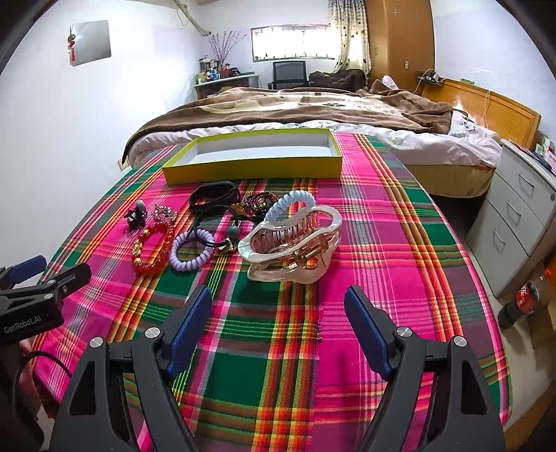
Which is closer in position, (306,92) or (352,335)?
(352,335)

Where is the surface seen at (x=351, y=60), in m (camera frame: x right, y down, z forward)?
(0.976, -2.252, 1.980)

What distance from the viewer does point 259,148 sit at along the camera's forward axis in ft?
1.31

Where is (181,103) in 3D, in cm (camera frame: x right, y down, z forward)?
(-108.5, -149.2, 194.3)

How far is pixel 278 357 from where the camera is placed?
125 millimetres

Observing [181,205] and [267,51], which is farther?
[267,51]

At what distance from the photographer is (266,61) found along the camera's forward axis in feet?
7.16

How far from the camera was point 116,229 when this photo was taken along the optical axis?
0.25m

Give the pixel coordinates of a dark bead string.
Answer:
(259, 202)

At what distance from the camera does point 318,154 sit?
35.9cm

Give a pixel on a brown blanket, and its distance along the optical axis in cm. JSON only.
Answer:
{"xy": [295, 108], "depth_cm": 90.6}

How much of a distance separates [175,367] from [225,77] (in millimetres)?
3094

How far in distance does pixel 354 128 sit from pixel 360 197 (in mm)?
557

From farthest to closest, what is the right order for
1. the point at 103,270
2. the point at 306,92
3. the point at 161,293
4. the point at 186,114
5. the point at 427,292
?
the point at 306,92 → the point at 186,114 → the point at 103,270 → the point at 161,293 → the point at 427,292

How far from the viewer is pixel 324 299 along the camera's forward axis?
15.6cm

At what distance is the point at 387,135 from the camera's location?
2.171ft

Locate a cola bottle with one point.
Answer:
(525, 299)

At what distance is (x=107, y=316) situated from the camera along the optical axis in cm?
14.5

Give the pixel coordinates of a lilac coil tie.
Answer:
(191, 256)

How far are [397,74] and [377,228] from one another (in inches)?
89.25

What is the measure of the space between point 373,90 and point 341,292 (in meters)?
2.24
